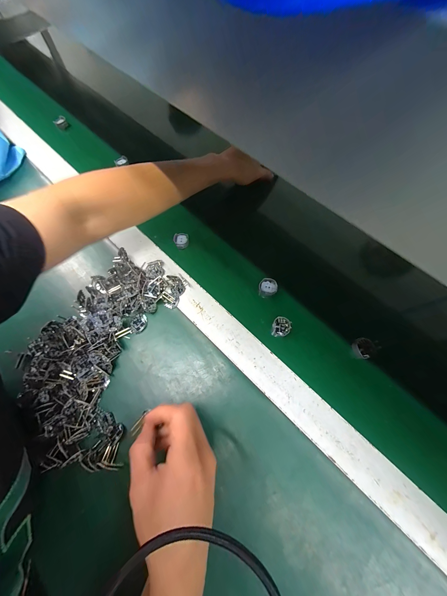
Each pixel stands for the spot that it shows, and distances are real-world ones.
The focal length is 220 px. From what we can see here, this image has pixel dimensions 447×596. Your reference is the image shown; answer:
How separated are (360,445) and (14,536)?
1.182 ft

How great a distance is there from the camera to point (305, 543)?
0.240 meters

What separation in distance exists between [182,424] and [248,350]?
0.146 metres

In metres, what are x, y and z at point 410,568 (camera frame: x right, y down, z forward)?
(0.198, 0.287, 0.234)

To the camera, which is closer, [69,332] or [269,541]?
[269,541]

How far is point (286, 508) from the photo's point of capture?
0.253 m

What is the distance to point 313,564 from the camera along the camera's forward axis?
0.235m

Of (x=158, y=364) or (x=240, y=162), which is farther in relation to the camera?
(x=240, y=162)

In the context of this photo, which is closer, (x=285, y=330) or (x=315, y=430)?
(x=315, y=430)

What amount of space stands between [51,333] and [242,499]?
333 mm

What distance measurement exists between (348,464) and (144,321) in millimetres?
323

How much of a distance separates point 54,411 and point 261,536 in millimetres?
281

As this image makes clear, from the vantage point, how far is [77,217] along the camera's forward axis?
259mm

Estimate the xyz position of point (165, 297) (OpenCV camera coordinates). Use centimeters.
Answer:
(-9.0, -0.1, 34.2)

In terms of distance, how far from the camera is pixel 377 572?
0.229 metres

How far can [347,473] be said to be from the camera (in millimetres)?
265

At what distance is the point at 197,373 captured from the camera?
12.03 inches

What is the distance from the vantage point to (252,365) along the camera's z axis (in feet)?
1.017

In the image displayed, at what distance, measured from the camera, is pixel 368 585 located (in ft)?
0.743

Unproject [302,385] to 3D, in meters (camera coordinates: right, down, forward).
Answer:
(0.108, 0.121, 0.302)

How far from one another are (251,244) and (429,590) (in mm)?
824
